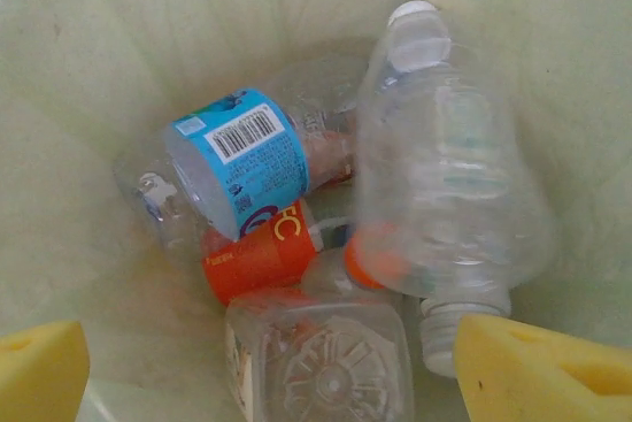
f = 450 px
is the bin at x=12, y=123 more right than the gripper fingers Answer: no
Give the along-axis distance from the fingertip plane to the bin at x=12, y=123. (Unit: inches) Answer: roughly 4.0 inches
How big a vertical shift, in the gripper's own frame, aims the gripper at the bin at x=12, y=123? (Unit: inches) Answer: 0.5 inches up
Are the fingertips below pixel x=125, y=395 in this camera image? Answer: no
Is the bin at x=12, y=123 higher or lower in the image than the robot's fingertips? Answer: higher
